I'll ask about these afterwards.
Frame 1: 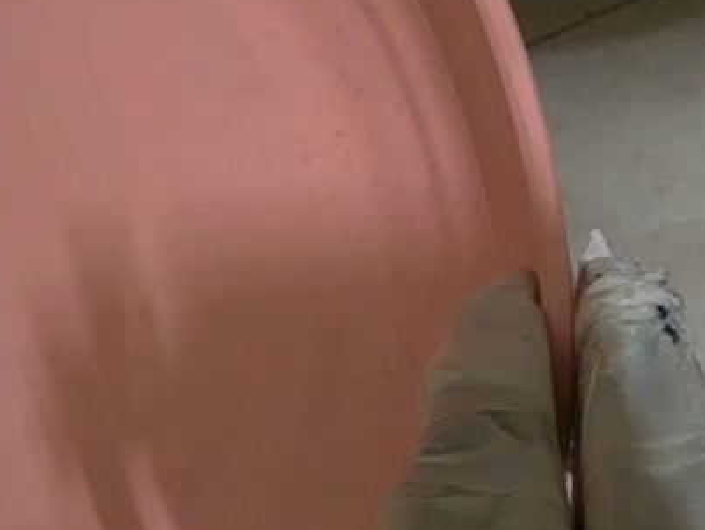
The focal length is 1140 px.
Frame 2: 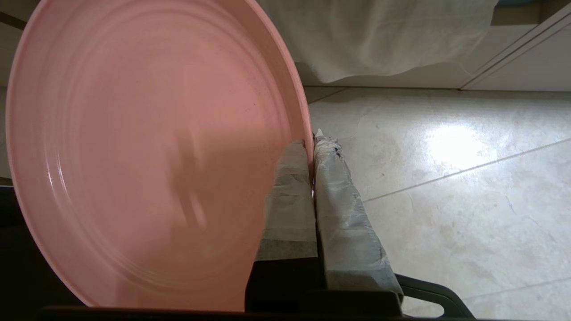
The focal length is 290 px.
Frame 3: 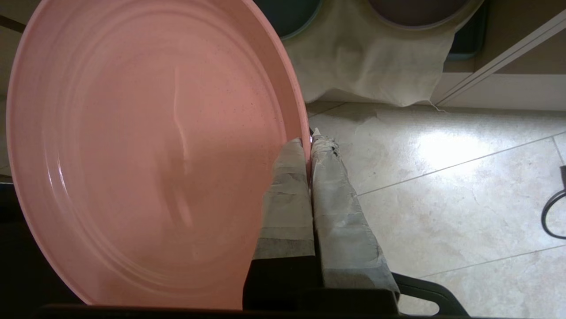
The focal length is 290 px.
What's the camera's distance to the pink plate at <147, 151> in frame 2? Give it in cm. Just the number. 19.0
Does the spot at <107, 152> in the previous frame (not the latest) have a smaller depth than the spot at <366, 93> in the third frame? Yes
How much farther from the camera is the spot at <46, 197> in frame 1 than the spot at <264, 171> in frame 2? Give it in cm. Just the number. 2.6
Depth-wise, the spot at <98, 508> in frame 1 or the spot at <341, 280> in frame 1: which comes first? spot at <341, 280> in frame 1
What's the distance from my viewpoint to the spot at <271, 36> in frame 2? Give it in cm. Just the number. 12.3
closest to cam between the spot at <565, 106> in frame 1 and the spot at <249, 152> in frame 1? spot at <249, 152> in frame 1
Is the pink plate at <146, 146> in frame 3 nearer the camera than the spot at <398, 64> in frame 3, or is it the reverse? pink plate at <146, 146> in frame 3
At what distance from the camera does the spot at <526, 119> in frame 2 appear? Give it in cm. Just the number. 71.4
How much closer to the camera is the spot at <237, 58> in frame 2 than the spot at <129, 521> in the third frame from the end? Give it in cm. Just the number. 3.5
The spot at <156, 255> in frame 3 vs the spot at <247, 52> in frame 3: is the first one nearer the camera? No
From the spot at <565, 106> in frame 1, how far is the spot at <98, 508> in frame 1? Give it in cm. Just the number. 53.6
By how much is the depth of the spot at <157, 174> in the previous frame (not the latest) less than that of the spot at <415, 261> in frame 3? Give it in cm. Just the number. 78.0
